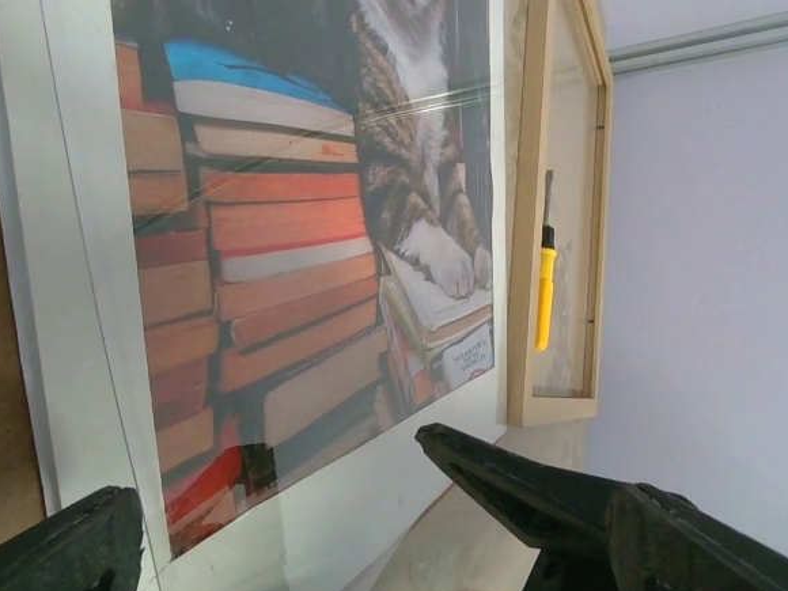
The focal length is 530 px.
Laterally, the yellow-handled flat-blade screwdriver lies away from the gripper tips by 0.14 m to the right.
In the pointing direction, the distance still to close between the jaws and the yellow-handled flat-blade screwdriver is 0.34 m.
